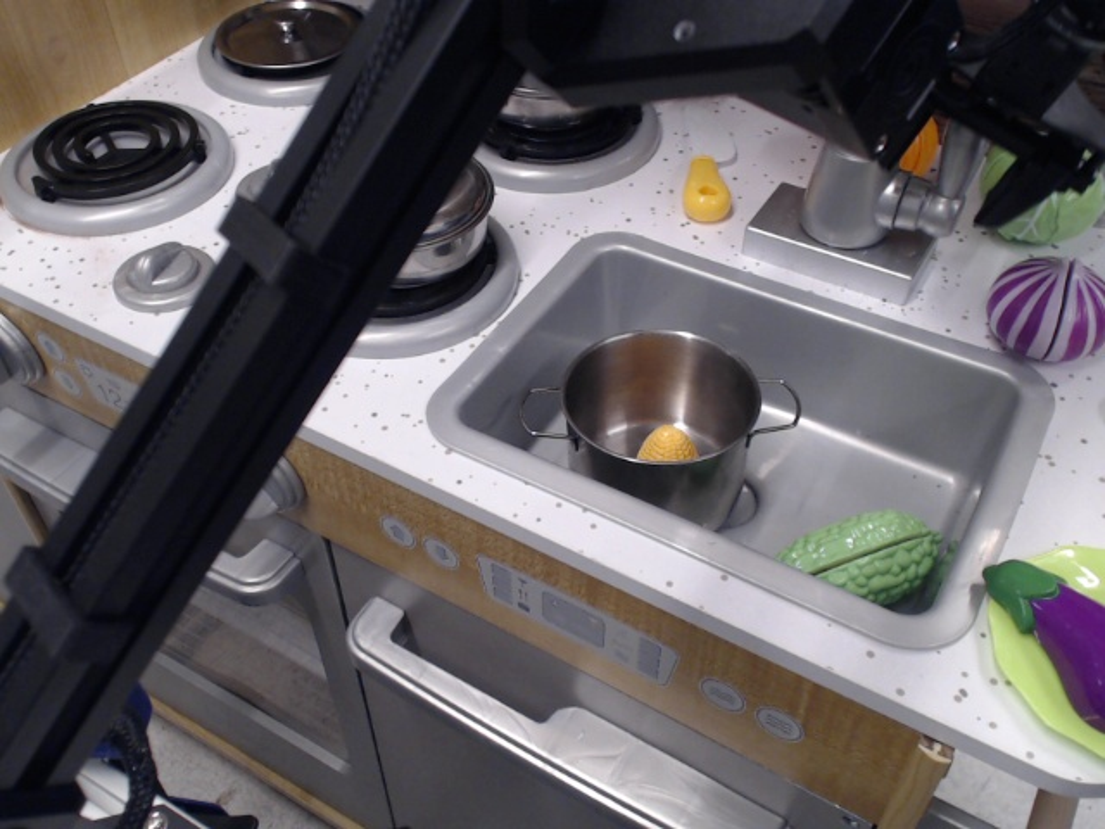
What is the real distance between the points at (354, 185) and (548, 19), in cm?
4.2
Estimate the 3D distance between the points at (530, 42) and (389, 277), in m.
0.047
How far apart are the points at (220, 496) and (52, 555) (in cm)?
3.2
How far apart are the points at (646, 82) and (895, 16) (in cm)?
4.5
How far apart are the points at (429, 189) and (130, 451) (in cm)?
6.9
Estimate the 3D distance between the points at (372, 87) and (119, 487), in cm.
8.1
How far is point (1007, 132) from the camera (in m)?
0.460
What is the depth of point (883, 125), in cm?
19.5
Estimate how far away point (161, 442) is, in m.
0.179
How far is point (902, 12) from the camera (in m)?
0.179
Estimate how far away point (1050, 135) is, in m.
0.465
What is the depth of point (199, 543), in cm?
18.8
